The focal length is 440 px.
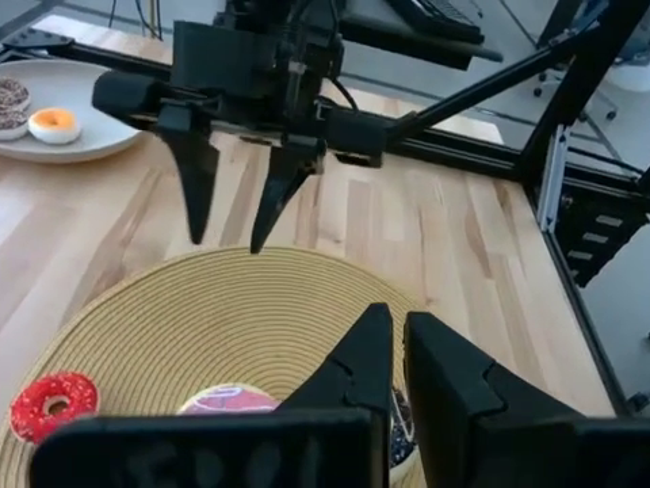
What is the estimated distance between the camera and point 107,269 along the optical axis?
16.06 inches

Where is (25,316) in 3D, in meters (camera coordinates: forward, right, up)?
(0.363, -0.235, -0.057)

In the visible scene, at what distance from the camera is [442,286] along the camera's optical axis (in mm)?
472

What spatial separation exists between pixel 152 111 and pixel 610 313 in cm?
195.4

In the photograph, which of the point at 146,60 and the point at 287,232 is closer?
the point at 287,232

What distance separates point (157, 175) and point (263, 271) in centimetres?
17.9

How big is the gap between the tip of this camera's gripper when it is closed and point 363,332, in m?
0.025

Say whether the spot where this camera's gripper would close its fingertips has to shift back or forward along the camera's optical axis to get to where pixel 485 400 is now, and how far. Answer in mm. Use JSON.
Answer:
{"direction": "back", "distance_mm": 49}

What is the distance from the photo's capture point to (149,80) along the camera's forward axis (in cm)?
28.8

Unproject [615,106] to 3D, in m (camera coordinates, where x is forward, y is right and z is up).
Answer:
(3.063, 2.154, 1.023)

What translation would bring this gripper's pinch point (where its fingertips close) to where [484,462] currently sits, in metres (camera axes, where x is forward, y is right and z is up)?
(-0.054, 0.001, -0.008)

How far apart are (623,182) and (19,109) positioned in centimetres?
86.1

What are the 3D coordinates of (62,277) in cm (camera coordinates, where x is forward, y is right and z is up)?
(39.4, -22.4, -2.9)

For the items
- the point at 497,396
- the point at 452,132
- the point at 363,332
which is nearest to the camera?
the point at 497,396

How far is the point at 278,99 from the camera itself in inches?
10.68

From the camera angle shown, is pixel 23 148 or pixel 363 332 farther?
pixel 23 148

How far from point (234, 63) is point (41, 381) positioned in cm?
24.7

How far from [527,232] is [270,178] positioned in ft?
1.383

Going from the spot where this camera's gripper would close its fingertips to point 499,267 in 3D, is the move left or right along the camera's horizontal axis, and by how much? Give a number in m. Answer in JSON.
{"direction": "right", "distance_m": 0.190}

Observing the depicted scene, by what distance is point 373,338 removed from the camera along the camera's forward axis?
8.2 centimetres

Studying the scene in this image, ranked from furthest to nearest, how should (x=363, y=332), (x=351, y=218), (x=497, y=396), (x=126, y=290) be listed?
(x=351, y=218) > (x=126, y=290) > (x=363, y=332) > (x=497, y=396)

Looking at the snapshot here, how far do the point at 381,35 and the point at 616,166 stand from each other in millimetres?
507

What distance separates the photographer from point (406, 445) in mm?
309

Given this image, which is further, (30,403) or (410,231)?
(410,231)

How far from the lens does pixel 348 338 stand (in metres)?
0.083

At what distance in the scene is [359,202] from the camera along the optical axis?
54.6 centimetres

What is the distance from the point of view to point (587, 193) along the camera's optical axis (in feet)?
2.159
